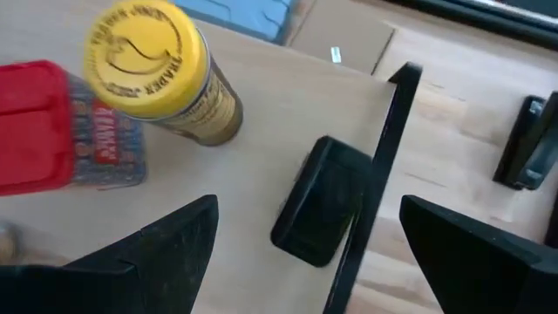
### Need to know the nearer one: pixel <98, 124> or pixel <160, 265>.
pixel <160, 265>

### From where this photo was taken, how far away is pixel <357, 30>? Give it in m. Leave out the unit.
0.322

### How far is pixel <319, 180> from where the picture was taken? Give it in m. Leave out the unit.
0.176

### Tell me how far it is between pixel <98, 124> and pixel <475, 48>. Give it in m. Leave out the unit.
0.433

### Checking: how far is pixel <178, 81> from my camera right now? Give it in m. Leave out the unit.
0.112

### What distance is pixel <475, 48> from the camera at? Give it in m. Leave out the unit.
0.369

